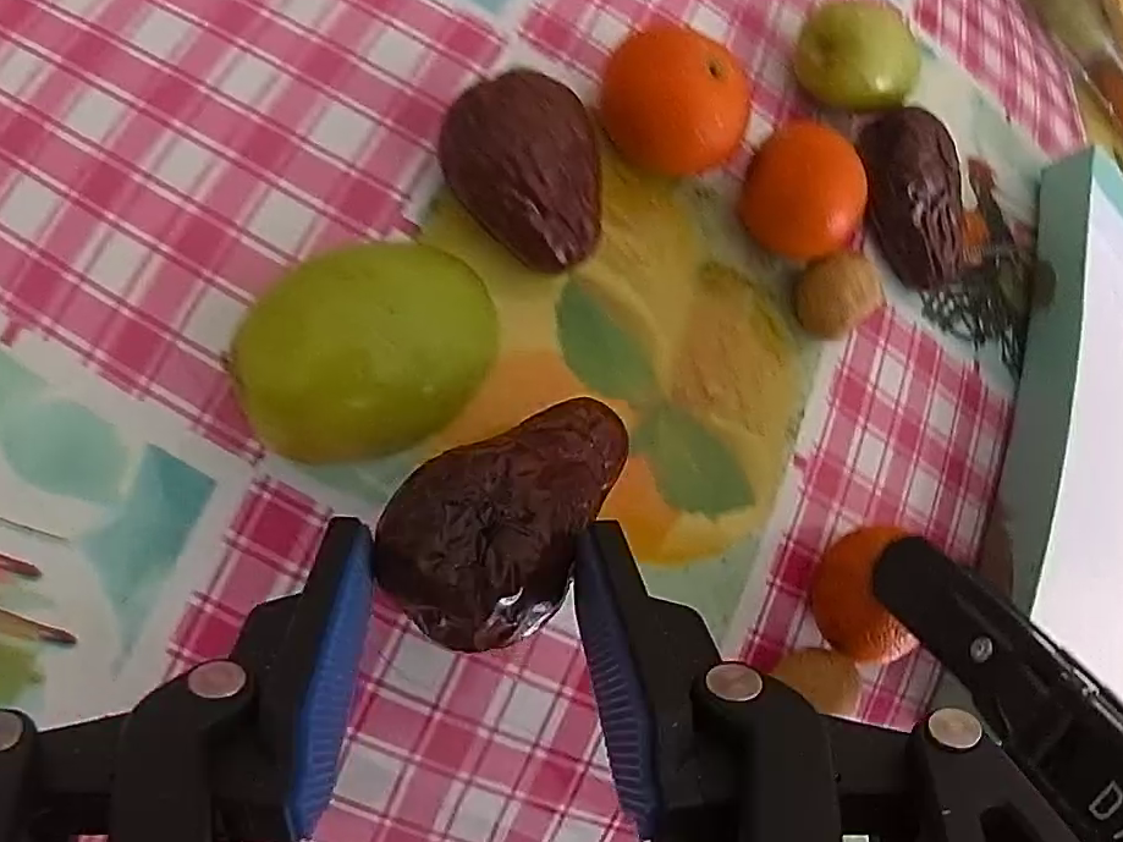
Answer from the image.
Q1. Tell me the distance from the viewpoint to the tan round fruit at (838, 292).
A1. Somewhere near 17.5 centimeters.

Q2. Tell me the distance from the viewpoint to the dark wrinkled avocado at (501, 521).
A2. Somewhere near 11.6 centimeters.

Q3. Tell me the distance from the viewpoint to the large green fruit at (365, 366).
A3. Somewhere near 12.3 centimeters.

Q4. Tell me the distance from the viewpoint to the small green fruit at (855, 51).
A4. Somewhere near 18.1 centimeters.

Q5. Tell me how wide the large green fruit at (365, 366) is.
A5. Something like 4.9 centimeters.

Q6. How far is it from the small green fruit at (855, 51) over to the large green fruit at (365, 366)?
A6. My estimate is 16.5 centimeters.

